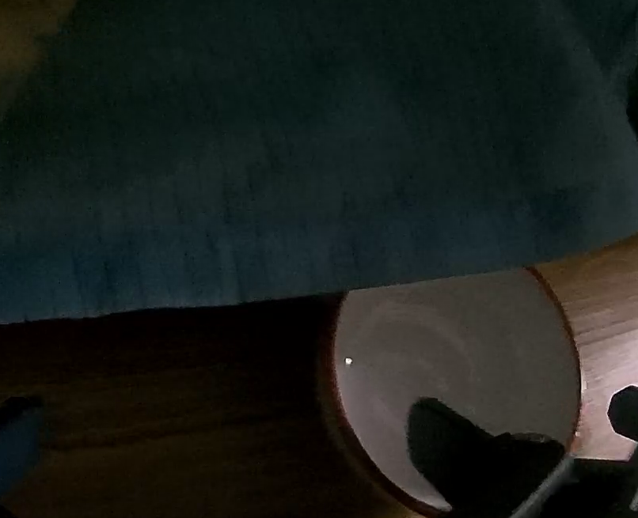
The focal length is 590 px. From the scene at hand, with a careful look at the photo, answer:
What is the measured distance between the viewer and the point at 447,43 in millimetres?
132

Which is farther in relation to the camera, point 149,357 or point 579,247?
point 149,357

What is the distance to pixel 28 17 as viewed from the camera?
105mm

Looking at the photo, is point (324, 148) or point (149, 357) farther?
point (149, 357)

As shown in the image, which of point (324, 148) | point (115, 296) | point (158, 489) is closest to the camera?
point (115, 296)

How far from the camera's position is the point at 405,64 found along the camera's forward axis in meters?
0.133

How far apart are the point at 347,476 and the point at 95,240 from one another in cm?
10.8

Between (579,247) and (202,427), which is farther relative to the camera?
(202,427)

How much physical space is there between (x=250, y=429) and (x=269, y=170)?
0.268 feet

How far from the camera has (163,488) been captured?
0.495 feet

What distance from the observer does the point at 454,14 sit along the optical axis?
0.130 metres

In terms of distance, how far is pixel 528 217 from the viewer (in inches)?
5.32

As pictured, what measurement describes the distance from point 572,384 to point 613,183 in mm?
61

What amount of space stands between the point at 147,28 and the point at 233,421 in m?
0.108

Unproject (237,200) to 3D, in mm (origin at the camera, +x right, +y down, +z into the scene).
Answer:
(-16, -11, 115)

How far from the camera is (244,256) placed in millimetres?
113

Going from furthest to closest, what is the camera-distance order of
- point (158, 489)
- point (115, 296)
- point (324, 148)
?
point (158, 489) > point (324, 148) > point (115, 296)

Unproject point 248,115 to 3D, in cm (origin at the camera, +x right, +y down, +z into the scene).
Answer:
(-1.4, -3.0, 12.2)

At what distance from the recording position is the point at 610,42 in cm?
13.6

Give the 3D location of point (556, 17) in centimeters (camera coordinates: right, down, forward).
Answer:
(5.9, -5.7, 12.7)

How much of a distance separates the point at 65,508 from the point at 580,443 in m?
0.178

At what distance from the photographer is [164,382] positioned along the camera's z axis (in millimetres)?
163

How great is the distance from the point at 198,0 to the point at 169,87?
0.025 meters
